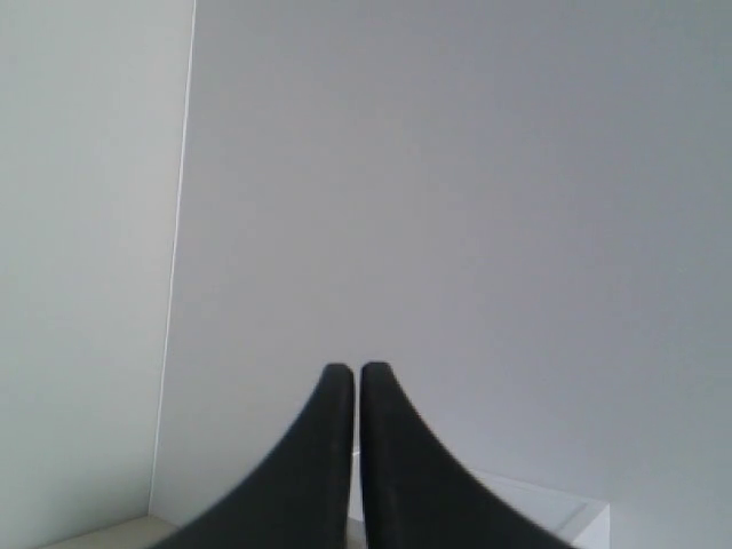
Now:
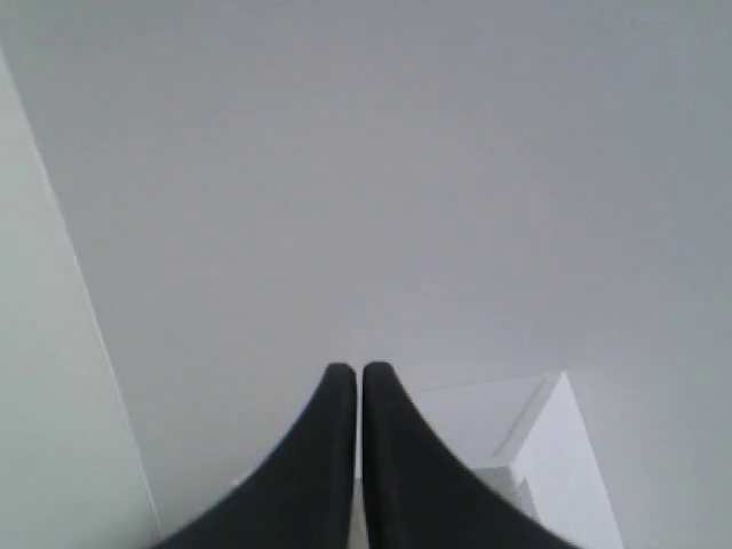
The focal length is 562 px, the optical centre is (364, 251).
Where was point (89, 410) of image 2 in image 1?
[141, 358]
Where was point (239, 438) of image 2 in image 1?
[264, 440]
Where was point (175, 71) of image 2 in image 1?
[337, 88]
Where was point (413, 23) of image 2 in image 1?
[580, 120]
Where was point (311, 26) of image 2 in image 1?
[480, 91]
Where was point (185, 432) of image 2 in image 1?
[217, 414]
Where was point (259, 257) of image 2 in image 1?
[348, 280]
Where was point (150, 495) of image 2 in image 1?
[162, 458]
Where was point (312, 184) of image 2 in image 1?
[425, 233]
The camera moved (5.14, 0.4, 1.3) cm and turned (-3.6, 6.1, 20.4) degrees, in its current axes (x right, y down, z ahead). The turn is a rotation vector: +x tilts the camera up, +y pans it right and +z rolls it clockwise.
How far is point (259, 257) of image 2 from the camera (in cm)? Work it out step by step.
In image 1: (348, 280)
Lens distortion: small
Corrected for the turn = (348, 280) rotated by (3.6, -6.1, -20.4) degrees = (294, 260)
Disparity in x = 294 - 259 = 35 px
Pixels from centre = 294 - 364 = -70 px
Depth = (focal length * move right - pixels from centre * move ahead) / disparity = (562 * 5.14 - (-70) * 1.3) / 35 = (2888.68 - (-91)) / 35 = 2979.68 / 35 = 85.1 cm
